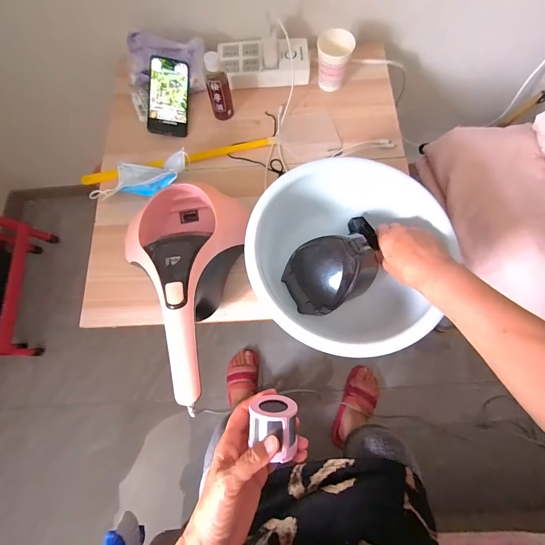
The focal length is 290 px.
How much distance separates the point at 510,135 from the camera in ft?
2.187

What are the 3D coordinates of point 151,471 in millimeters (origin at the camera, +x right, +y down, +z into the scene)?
(-438, 717, 1048)

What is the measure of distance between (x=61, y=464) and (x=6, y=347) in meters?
0.455

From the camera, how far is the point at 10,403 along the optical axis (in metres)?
1.078

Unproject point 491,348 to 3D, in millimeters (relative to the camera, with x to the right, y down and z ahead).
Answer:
(217, 75, 287)

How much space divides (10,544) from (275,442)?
1278 millimetres

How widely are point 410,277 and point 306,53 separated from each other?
542 mm

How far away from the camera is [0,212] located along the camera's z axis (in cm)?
119.9

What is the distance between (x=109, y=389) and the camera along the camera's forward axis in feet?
3.565

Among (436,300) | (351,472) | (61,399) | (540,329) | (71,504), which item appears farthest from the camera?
(61,399)

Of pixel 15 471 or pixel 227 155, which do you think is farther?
pixel 15 471

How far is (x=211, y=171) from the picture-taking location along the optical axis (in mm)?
547

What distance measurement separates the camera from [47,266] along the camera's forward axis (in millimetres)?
1181

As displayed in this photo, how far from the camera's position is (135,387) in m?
1.088

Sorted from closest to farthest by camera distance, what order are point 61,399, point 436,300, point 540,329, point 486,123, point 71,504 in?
point 540,329 → point 436,300 → point 486,123 → point 71,504 → point 61,399

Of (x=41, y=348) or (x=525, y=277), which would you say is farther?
(x=41, y=348)

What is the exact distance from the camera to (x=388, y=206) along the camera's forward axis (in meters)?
0.469

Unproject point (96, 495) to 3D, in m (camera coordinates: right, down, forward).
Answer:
(-0.590, 0.750, 0.975)

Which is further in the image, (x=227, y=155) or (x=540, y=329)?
(x=227, y=155)

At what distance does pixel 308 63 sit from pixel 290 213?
1.244 ft

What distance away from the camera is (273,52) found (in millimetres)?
584

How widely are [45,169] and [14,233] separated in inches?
12.96

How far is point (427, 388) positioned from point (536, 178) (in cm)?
74.0
